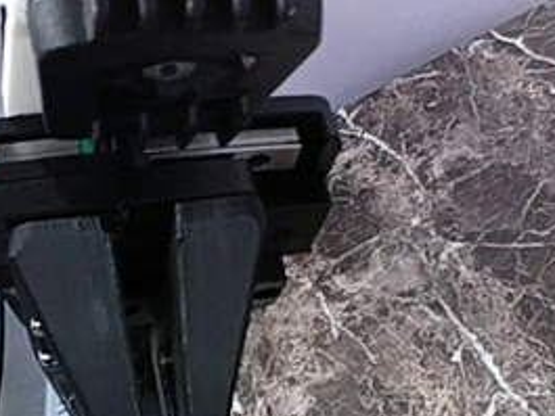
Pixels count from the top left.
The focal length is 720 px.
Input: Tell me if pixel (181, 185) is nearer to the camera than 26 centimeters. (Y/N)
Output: Y
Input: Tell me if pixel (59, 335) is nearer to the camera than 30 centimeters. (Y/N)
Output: Y
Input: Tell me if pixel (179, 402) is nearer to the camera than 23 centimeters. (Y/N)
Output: Y
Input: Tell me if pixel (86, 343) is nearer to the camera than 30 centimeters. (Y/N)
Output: Y
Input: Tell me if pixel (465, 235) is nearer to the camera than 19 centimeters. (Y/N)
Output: N
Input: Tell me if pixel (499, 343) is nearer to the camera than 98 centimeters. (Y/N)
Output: Y
